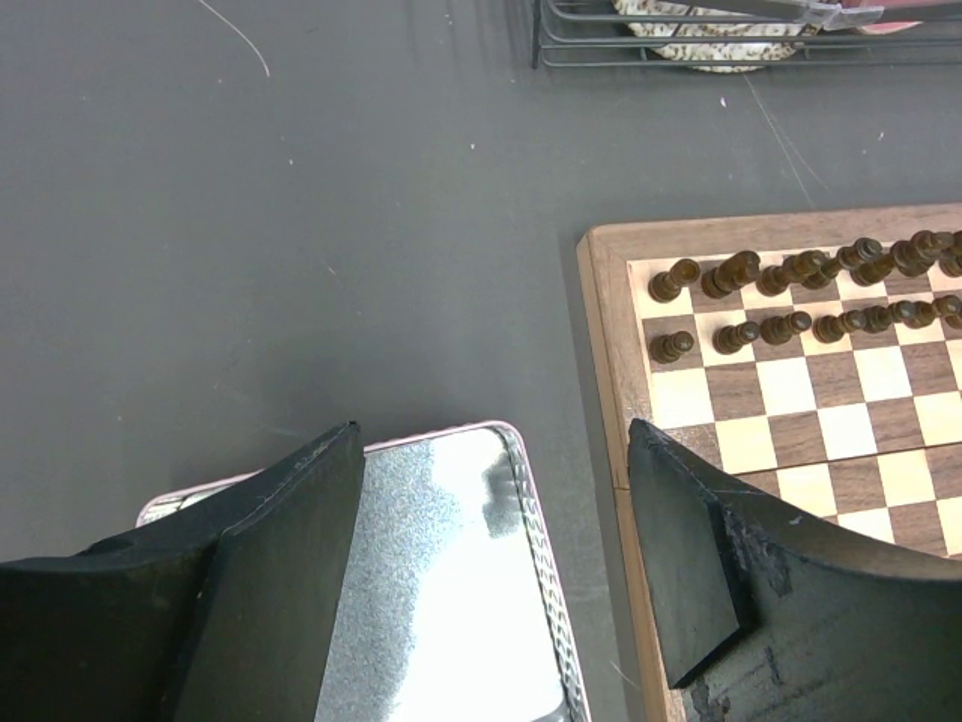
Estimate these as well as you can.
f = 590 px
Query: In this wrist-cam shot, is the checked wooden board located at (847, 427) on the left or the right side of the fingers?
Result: Right.
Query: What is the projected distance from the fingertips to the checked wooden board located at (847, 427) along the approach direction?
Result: About 9.9 centimetres, forward only.
